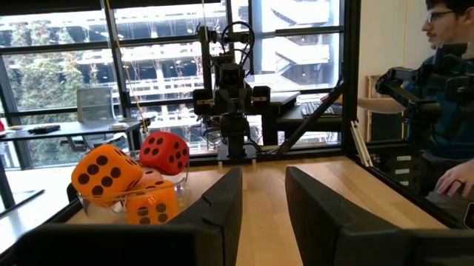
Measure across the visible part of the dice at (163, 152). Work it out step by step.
Real size ≈ 10.7 cm
Edge pixels: (143, 144), (187, 161)
Size in the image = √((187 - 143)² + (161 - 144)²) = 47 px
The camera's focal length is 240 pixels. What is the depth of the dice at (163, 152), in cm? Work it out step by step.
Depth = focal length · real size / size in the image = 240 · 10.7 / 47 = 54.6 cm
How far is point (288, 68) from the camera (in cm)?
285.7
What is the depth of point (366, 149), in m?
0.70
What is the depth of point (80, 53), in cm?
280.5
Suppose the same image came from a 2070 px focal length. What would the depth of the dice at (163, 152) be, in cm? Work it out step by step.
Depth = focal length · real size / size in the image = 2070 · 10.7 / 47 = 471.3 cm
